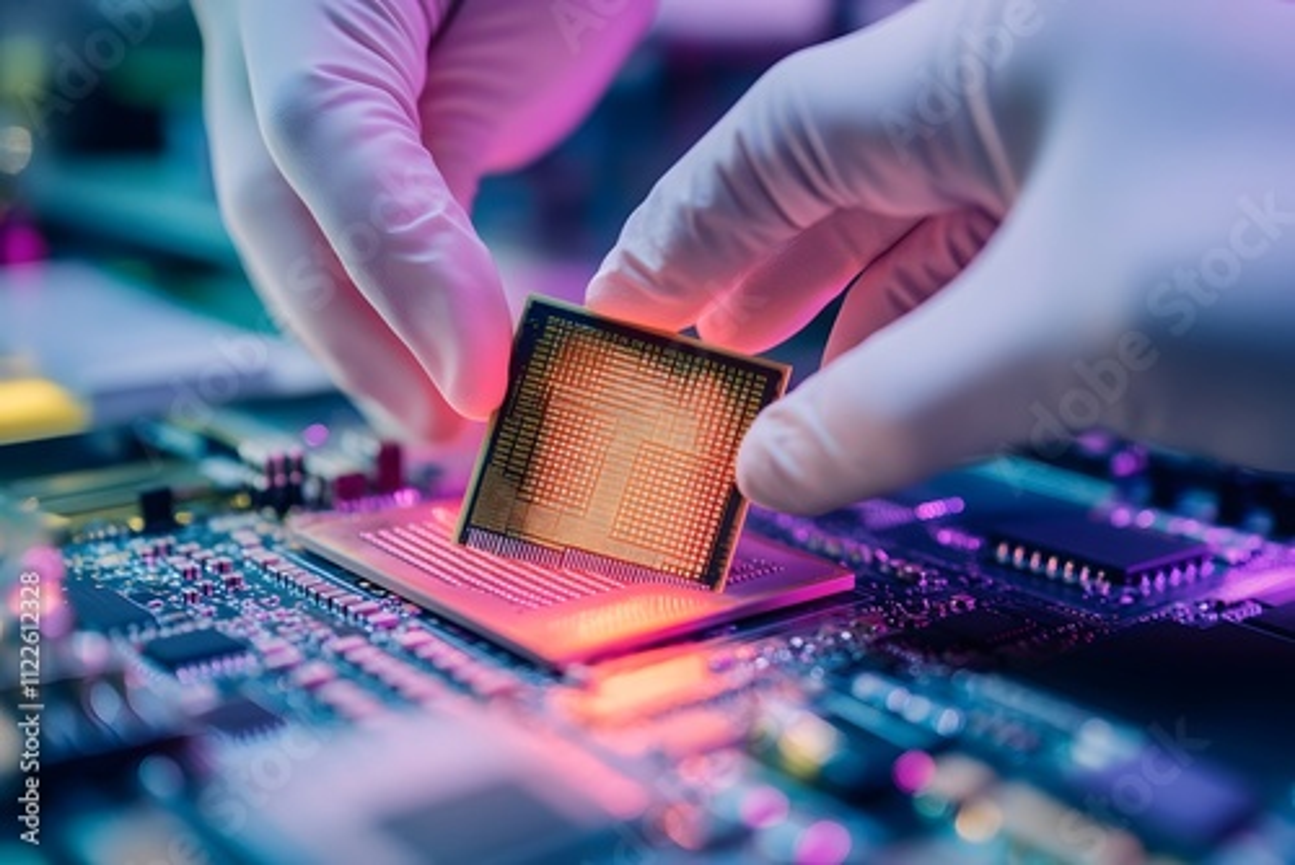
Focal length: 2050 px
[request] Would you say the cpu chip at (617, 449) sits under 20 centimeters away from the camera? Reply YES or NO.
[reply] NO
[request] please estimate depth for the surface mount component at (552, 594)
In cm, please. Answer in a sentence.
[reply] Judging by eye, the surface mount component at (552, 594) is 24.1 centimeters from the camera.
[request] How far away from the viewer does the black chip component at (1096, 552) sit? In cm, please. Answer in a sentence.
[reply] Looking through the camera, the black chip component at (1096, 552) is about 25.7 centimeters away.
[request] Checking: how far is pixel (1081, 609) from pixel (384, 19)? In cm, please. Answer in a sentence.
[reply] Pixel (1081, 609) and pixel (384, 19) are 12.6 centimeters apart.
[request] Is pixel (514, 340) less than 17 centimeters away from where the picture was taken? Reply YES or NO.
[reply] NO
